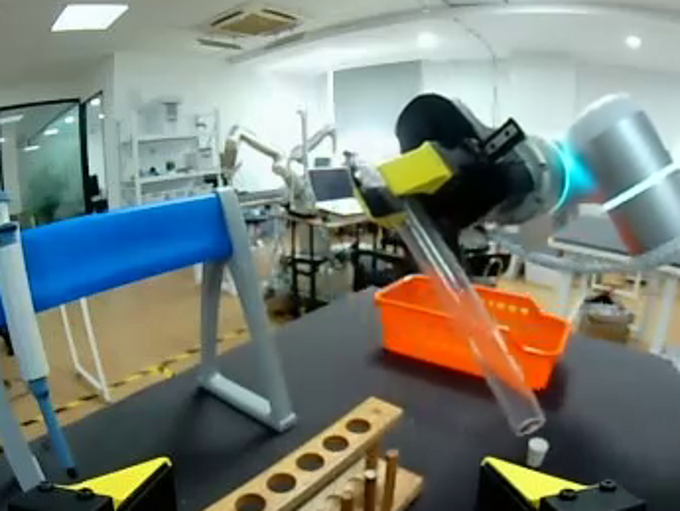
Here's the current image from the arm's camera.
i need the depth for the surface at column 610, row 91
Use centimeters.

395.0 centimeters.

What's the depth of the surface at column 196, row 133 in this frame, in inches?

188.7 inches.

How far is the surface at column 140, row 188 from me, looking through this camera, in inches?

166.7 inches.

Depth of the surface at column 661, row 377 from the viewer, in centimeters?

52.2 centimeters.

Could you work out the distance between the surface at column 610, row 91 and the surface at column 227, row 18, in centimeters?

427.7 centimeters.

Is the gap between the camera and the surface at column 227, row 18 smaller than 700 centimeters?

Yes.

